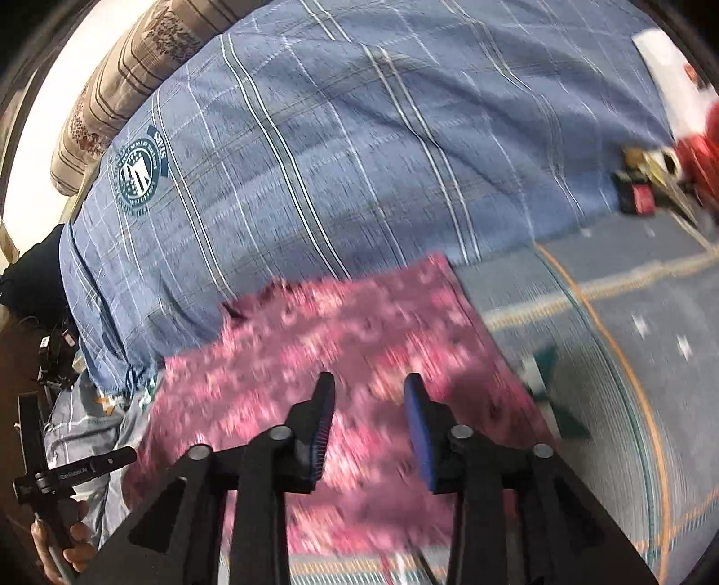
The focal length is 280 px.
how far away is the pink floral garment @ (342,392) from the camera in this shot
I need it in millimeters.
202 mm

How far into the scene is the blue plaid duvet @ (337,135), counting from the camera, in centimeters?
24.3 cm

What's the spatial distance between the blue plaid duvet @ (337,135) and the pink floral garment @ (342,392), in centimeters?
24.3 cm

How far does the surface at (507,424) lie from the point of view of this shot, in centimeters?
12.8 cm

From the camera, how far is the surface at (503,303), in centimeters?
20.8 cm

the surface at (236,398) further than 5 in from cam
yes

